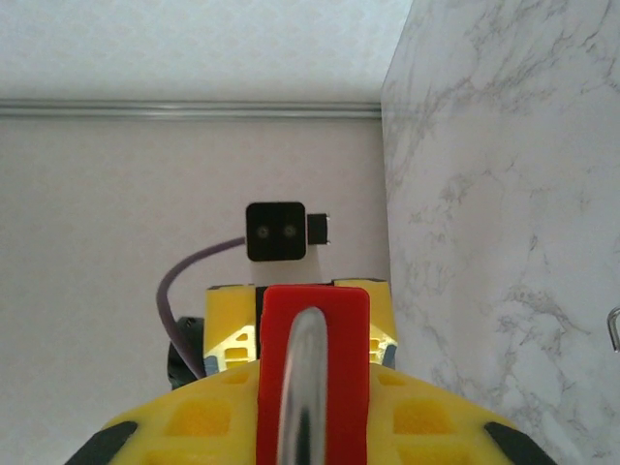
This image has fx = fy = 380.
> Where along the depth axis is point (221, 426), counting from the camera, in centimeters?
Roughly 6.5 centimeters.
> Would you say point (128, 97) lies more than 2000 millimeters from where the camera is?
No.
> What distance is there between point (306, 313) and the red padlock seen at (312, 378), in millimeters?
I get 12 millimeters.
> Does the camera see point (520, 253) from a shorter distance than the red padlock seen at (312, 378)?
No.
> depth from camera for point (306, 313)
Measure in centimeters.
I'd estimate 6.7 centimeters.
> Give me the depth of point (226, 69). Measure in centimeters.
Around 75.2 centimeters.
